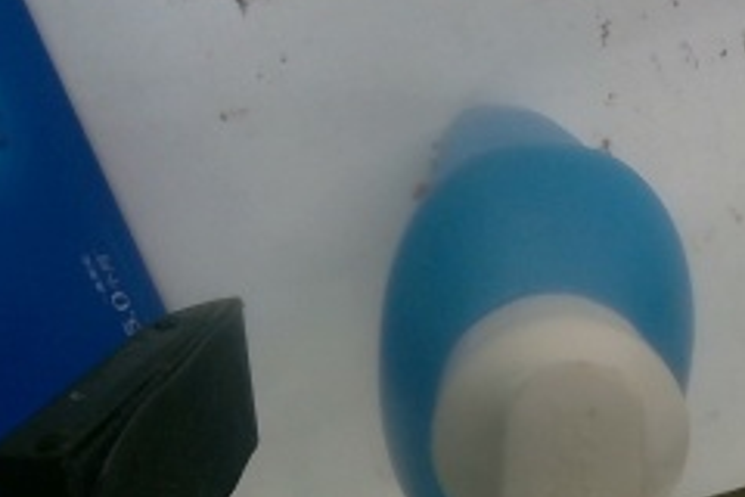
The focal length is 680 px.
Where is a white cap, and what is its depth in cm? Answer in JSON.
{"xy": [560, 414], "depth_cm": 7.8}
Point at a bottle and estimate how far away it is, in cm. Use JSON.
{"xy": [535, 343], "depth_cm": 8.1}
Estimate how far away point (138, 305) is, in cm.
25.3
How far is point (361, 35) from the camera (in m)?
0.247
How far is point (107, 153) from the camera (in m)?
0.255
